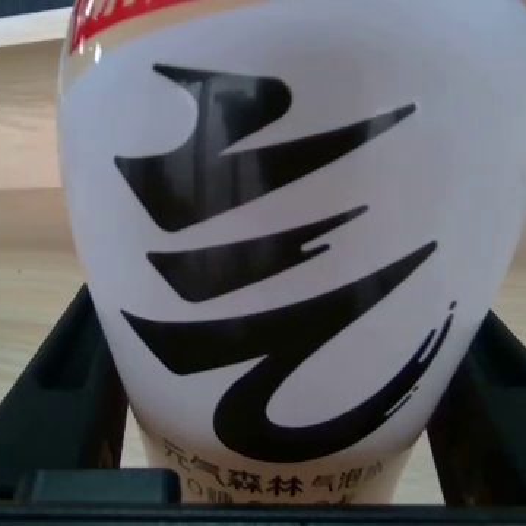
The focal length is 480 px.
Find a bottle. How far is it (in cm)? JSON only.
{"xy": [304, 136], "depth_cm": 5.4}
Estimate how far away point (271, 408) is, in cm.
7.1
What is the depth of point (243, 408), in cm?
7.2
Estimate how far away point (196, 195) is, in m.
0.058
